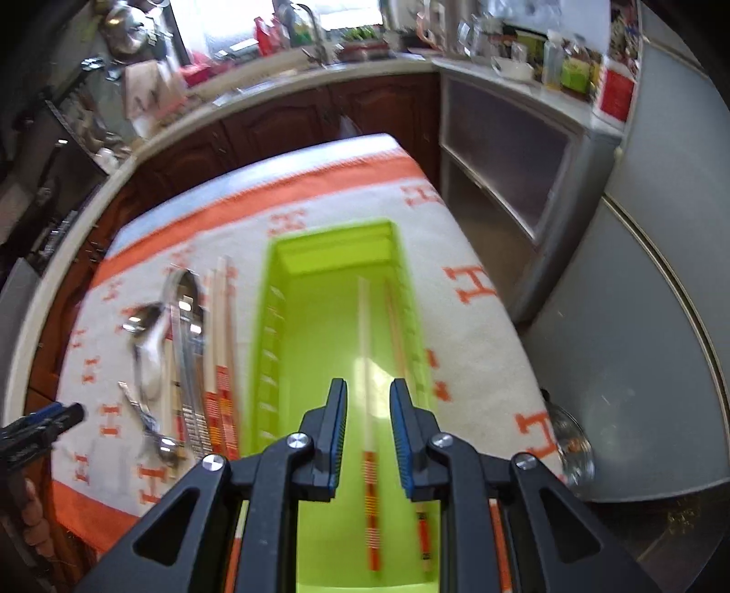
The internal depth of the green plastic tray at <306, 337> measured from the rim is 0.042 m.
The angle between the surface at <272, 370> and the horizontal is 83°.
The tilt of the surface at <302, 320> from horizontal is 3°.
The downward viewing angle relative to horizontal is 53°.
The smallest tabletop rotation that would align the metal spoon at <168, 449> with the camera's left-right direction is 26°.
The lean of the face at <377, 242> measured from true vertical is 12°.
